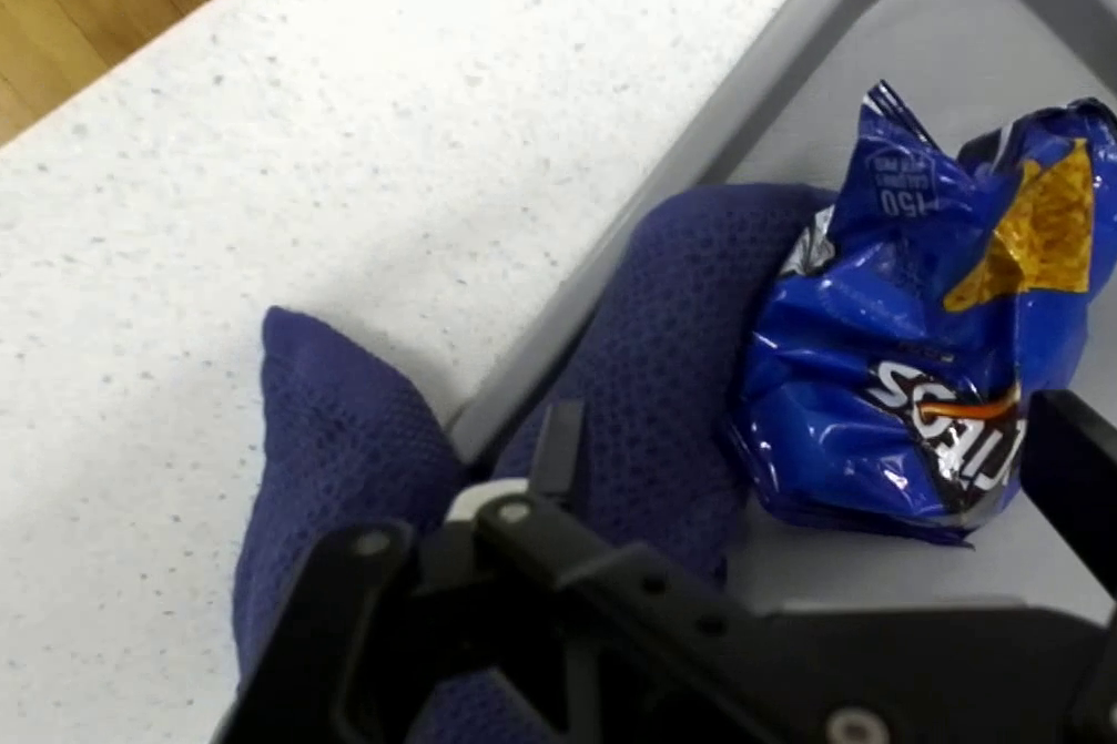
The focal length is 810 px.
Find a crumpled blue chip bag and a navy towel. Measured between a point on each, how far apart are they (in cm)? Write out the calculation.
Crumpled blue chip bag: at (914, 335), depth ~ 20.2 cm
Navy towel: at (659, 357), depth ~ 20.6 cm
Difference in the image plane ~ 6.4 cm
Depth difference = 20.6 - 20.2 = 0.4 cm
Straight-line distance = sqrt(difference in the image plane**2 + depth difference**2) = sqrt(6.4**2 + 0.4**2) = 6.4 cm
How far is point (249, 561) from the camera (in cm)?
25.2
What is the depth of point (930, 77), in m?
0.238
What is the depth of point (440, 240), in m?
0.247
